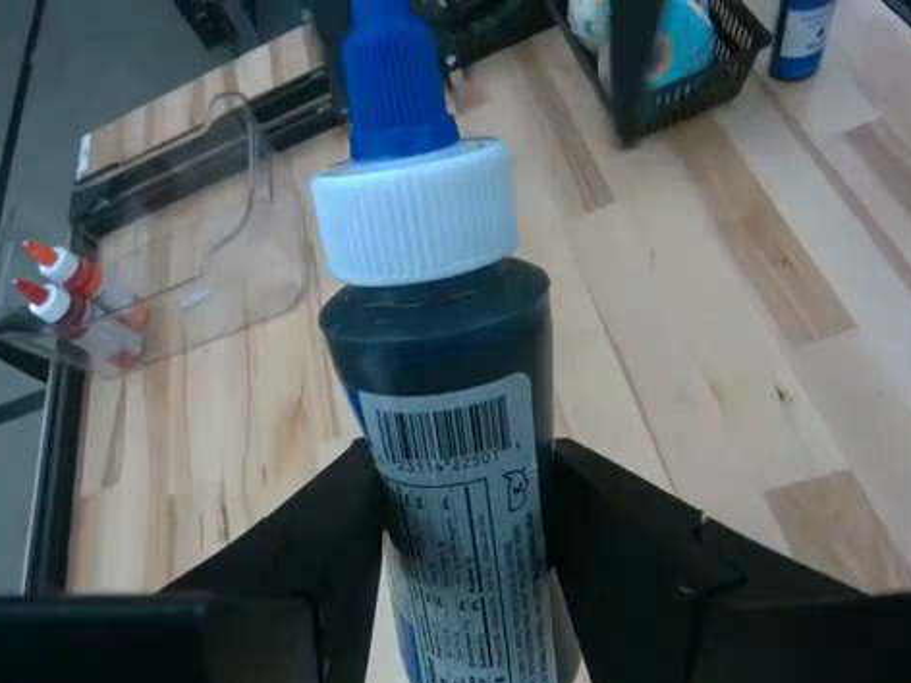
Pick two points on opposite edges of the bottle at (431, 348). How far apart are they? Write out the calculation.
Real size ~ 3.0 cm
Opposite edges: (331, 356), (551, 339)
Size in pixels = sqrt((551 - 331)**2 + (356 - 339)**2) = 221 px
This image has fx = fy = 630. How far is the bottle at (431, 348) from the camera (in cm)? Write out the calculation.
Distance from the camera = focal length * real size / size in pixels = 630 * 3.0 / 221 = 8.6 cm
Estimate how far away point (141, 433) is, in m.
0.53
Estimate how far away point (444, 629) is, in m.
0.09
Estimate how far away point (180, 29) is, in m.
2.71
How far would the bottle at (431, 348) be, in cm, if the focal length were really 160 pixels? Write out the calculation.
Distance from the camera = focal length * real size / size in pixels = 160 * 3.0 / 221 = 2.2 cm
